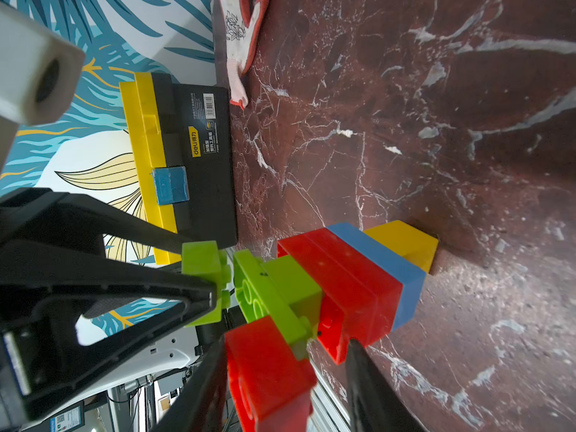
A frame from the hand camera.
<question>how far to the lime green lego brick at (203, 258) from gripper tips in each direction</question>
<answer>4.5 cm left, 0.9 cm up and 4.3 cm forward.</answer>
